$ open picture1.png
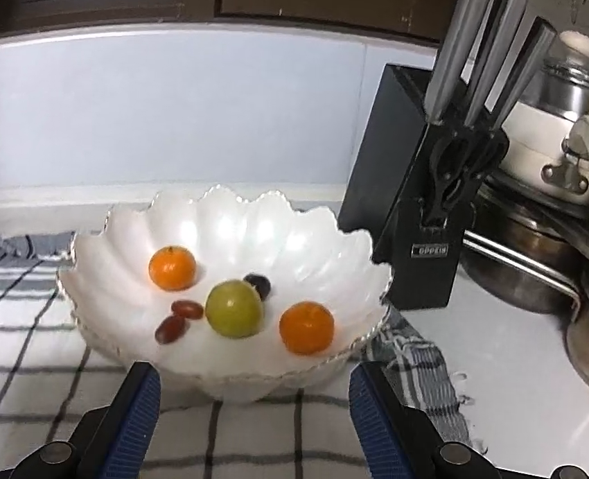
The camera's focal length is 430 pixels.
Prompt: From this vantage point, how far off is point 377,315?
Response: 12.3 inches

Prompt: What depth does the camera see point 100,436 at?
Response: 3.0 inches

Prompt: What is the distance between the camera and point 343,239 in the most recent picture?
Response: 16.7 inches

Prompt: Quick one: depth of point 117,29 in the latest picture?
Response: 16.5 inches

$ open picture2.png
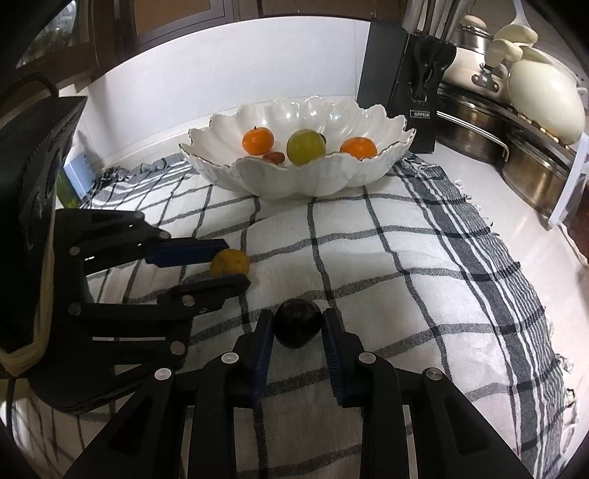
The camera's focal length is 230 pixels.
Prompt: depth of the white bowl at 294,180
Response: 6.8 inches

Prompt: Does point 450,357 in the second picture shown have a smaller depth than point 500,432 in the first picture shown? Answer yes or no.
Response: yes

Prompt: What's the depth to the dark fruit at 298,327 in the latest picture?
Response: 4.4 inches

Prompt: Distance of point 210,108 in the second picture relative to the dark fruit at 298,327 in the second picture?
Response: 16.8 inches

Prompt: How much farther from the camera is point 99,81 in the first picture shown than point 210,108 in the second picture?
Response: 2.9 inches

